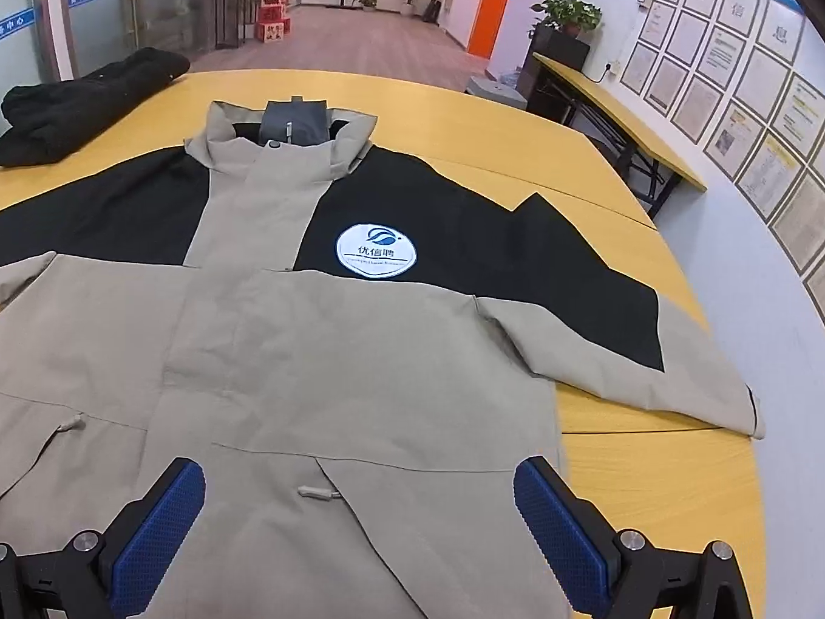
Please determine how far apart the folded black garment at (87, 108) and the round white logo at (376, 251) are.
0.608 m
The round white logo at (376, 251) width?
0.076 m
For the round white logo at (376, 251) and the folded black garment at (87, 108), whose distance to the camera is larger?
the folded black garment
